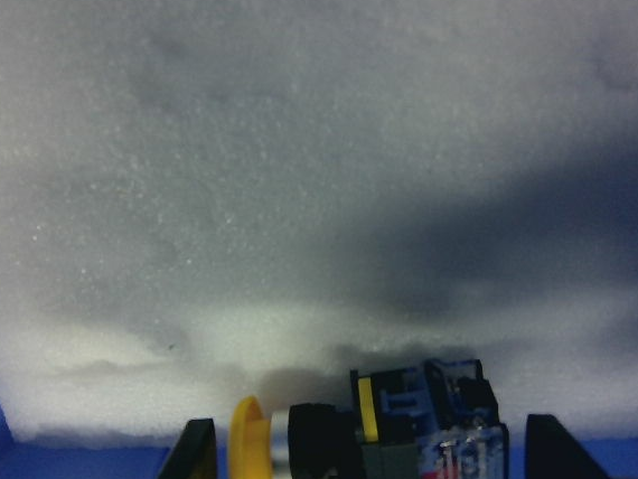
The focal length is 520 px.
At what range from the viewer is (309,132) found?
0.134m

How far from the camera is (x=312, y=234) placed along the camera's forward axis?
5.75 inches

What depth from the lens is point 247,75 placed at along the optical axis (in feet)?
0.422

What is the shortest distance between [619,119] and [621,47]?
0.67 inches

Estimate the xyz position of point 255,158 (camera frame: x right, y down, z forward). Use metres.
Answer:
(-0.017, -0.021, 0.137)

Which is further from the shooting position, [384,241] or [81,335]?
[81,335]

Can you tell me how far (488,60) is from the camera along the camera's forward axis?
0.124 metres

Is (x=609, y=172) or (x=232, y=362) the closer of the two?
(x=609, y=172)

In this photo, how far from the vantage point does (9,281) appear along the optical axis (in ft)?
0.523

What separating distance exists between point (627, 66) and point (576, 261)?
0.172 ft

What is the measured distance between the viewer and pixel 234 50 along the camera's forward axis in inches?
4.97

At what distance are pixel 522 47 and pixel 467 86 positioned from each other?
0.049 ft

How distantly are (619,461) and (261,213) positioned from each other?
5.71 inches

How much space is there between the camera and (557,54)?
12.2 cm

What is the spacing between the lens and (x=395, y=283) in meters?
0.152

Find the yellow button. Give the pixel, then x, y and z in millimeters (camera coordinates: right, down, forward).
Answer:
(367,444), at (13, 56, 141)

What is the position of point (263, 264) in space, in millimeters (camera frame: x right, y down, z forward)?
(-16, 7, 151)

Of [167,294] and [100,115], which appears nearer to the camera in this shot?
[100,115]
